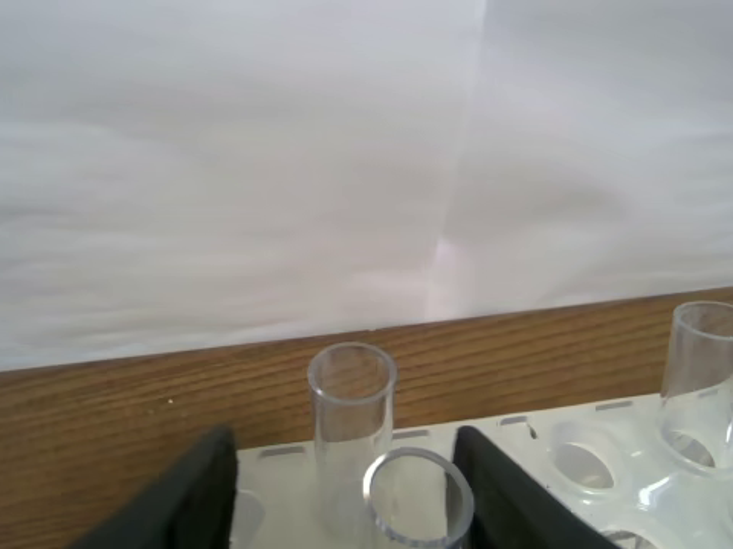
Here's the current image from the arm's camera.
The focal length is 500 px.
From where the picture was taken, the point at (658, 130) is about 0.28 m away.
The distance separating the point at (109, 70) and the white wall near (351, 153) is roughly 0.11 m.
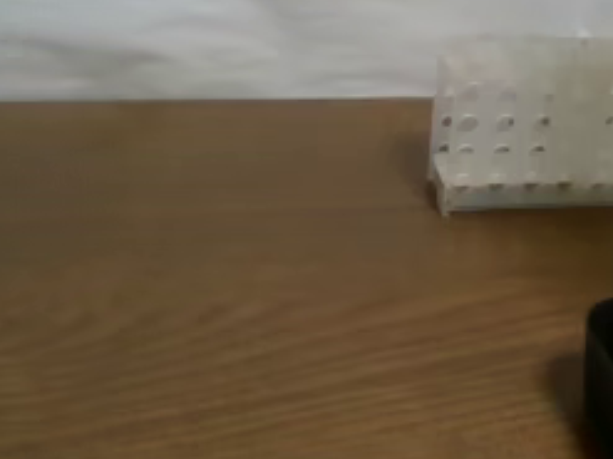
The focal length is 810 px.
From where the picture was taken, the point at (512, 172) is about 0.48 m away.
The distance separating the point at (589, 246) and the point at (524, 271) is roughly 0.05 m.
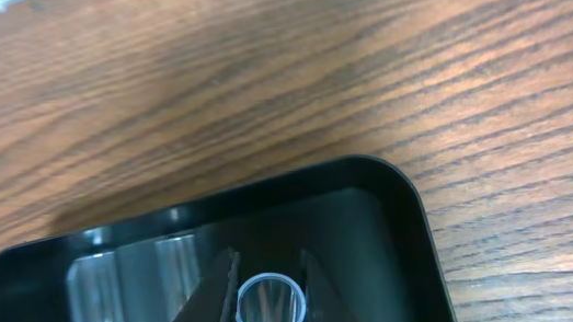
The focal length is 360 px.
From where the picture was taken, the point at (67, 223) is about 0.19 m away.
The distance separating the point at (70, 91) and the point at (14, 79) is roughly 0.04 m.
